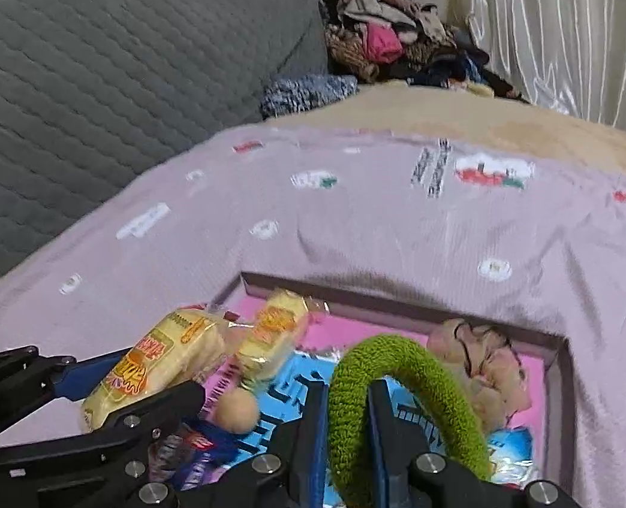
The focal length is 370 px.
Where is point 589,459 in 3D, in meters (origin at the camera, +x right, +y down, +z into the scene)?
(0.193, 0.140, 0.174)

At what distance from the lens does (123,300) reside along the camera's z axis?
0.381m

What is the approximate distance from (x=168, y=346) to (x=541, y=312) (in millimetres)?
308

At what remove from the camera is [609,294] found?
0.294 m

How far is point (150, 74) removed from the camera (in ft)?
2.472

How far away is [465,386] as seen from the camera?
19.9cm

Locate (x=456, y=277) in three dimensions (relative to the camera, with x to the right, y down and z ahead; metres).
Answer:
(0.141, 0.021, 0.346)

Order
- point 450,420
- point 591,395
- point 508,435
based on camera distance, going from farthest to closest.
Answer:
point 591,395 → point 508,435 → point 450,420

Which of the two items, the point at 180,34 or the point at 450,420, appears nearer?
the point at 450,420

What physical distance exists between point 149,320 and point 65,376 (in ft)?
0.713

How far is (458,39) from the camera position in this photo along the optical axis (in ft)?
6.020

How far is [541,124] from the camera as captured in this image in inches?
35.20

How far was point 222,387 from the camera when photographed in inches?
11.07

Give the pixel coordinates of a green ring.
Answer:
[402,399]

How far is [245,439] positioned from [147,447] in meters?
0.140

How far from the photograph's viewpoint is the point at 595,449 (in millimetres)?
178

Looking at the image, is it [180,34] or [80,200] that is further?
[180,34]

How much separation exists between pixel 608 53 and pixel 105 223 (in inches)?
101.96
